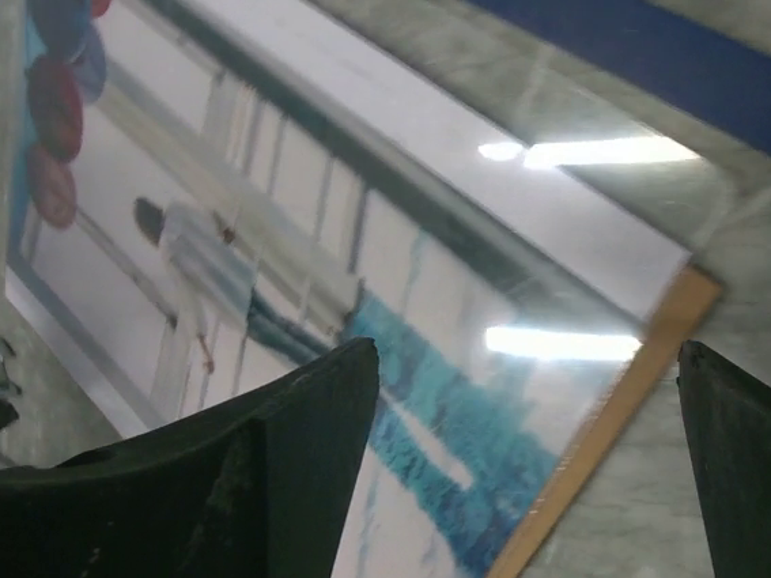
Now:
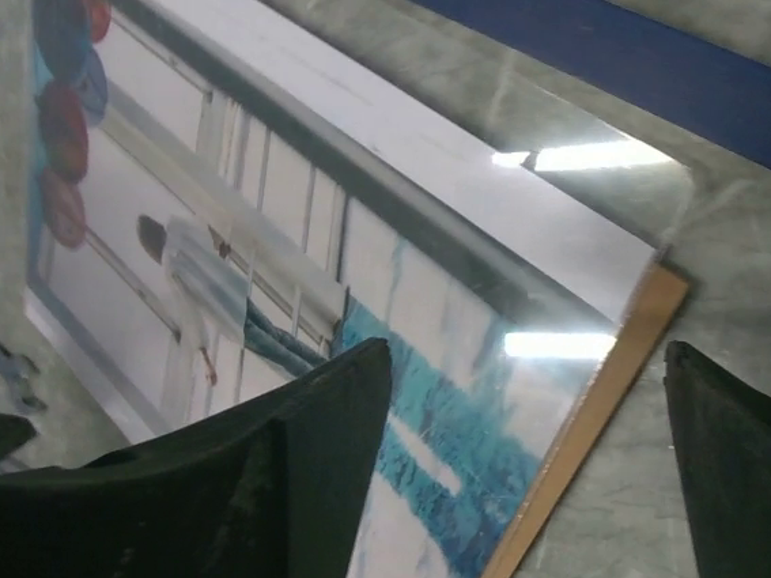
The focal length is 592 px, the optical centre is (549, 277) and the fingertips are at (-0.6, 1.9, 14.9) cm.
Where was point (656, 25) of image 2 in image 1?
[698, 29]
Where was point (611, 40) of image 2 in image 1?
[659, 43]
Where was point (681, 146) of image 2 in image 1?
[717, 150]
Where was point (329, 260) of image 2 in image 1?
[343, 250]
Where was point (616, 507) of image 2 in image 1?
[632, 505]
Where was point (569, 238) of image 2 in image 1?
[597, 237]
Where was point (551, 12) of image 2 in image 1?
[598, 12]
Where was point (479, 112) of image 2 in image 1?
[508, 107]
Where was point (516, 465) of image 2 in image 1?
[531, 461]
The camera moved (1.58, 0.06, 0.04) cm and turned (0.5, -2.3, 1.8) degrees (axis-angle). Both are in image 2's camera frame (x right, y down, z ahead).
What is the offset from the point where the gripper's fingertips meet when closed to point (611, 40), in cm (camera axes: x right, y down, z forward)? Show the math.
Same point in image 1: (659, 43)
Lens distortion: small
Corrected for the turn = (659, 43) rotated by (-0.5, 2.3, -1.8) degrees = (676, 43)
Shift in x = 676 - 611 = 65 px
Pixels from centre = 676 - 549 = 127 px
Depth = (focal length * move right - pixels from centre * move ahead) / shift = (592 * 1.58 - 127 * 0.04) / 65 = (935.36 - 5.08) / 65 = 930.28 / 65 = 14.3 cm
Right of the camera = (x - centre x) * depth / focal length = (611 - 549) * 14.3 / 592 = 1.5 cm
Down from the camera = (y - centre y) * depth / focal length = (40 - 277) * 14.3 / 592 = -5.7 cm
Offset = (right, down, depth) - fingertips = (1.5, -5.7, 14.3) - (-0.6, 1.9, 14.9) = (2.1, -7.6, -0.6) cm
Between the fingers? no
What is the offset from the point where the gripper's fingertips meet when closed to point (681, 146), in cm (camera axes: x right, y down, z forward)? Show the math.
Same point in image 1: (717, 150)
Lens distortion: small
Corrected for the turn = (717, 150) rotated by (-0.5, 2.3, -1.8) degrees = (739, 148)
Shift in x = 739 - 681 = 58 px
Pixels from centre = 739 - 549 = 190 px
Depth = (focal length * move right - pixels from centre * move ahead) / shift = (592 * 1.58 - 190 * 0.04) / 58 = (935.36 - 7.6) / 58 = 927.76 / 58 = 16.0 cm
Right of the camera = (x - centre x) * depth / focal length = (681 - 549) * 16.0 / 592 = 3.6 cm
Down from the camera = (y - centre y) * depth / focal length = (146 - 277) * 16.0 / 592 = -3.5 cm
Offset = (right, down, depth) - fingertips = (3.6, -3.5, 16.0) - (-0.6, 1.9, 14.9) = (4.2, -5.4, 1.1) cm
Between the fingers? no
